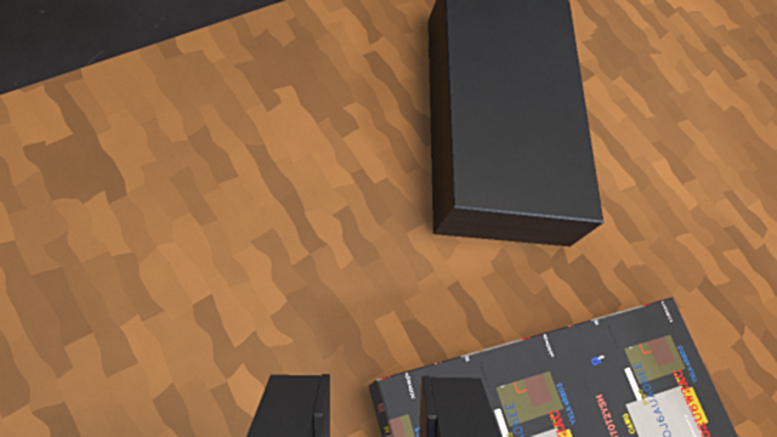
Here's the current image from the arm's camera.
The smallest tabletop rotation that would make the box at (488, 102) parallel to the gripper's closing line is 90 degrees.
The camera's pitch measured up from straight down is 26 degrees.
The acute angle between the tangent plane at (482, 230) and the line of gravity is 0 degrees.
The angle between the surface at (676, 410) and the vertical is 90 degrees.
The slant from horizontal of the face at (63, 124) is 0 degrees.
